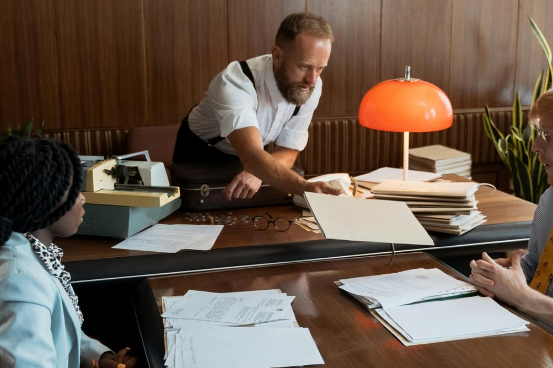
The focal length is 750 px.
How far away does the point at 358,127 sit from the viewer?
4671 mm

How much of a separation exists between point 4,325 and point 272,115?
6.46 feet

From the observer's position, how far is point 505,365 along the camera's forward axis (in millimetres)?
1578

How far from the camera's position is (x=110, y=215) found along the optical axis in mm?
2427

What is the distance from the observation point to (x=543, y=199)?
225 centimetres

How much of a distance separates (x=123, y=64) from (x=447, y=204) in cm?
234

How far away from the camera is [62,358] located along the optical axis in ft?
5.53

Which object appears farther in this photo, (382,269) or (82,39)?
(82,39)

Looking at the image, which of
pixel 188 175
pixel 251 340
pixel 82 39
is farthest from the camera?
pixel 82 39

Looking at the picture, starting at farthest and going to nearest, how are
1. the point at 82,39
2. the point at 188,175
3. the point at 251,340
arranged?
1. the point at 82,39
2. the point at 188,175
3. the point at 251,340

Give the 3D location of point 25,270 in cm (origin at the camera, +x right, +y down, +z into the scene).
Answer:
(-51, 18, 157)

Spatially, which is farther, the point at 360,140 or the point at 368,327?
the point at 360,140

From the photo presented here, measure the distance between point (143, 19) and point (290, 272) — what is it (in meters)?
2.44

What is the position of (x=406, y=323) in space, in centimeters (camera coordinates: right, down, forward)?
(31, 33, 179)

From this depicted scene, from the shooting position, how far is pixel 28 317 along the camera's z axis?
59.9 inches

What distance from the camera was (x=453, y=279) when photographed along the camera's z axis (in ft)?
6.79

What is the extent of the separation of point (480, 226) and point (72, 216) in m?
1.39

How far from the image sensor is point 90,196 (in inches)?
94.9

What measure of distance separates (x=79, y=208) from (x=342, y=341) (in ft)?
2.23

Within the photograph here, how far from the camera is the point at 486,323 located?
1779 millimetres

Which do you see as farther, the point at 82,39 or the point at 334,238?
the point at 82,39

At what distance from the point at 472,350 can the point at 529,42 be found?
3.69 metres

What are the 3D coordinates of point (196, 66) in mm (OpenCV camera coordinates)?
(-455, -669, 4322)
